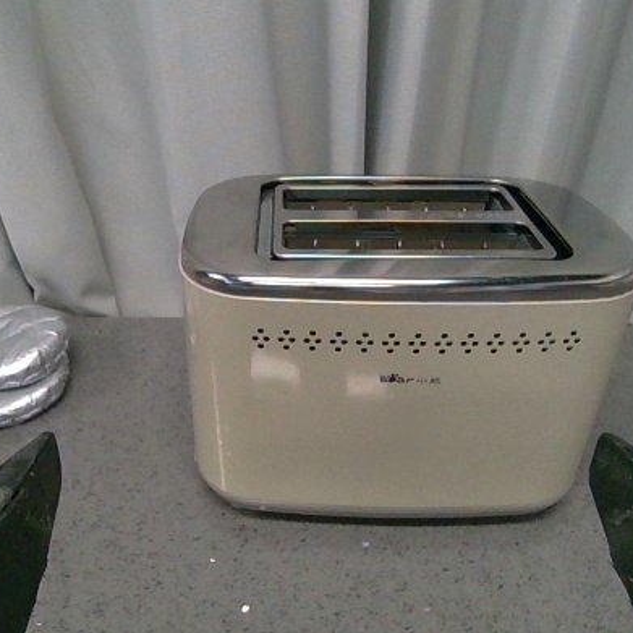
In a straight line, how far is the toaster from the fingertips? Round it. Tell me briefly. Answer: Straight-line range from the fingertips to the toaster: 24 cm.
